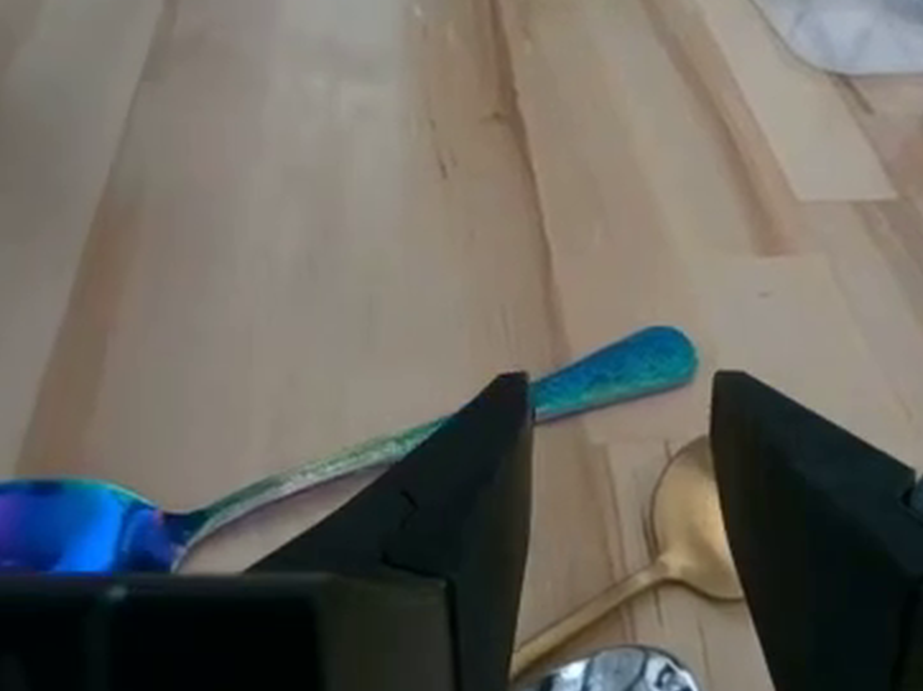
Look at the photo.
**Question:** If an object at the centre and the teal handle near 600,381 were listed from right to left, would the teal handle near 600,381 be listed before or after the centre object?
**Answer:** Before

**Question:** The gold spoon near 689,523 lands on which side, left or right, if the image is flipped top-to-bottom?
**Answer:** Right

